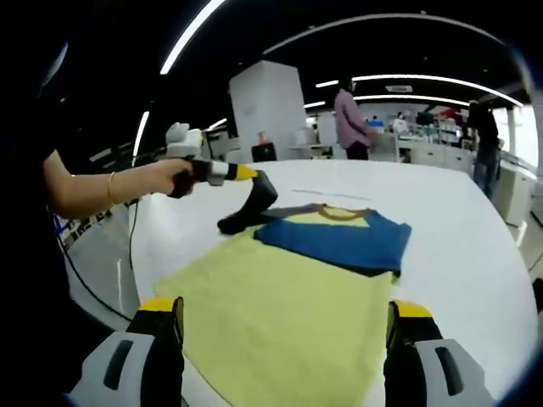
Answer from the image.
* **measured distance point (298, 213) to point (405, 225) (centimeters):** 25.3
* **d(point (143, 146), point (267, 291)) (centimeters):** 623.8
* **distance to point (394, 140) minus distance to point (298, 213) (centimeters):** 126.0
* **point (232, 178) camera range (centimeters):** 31.9
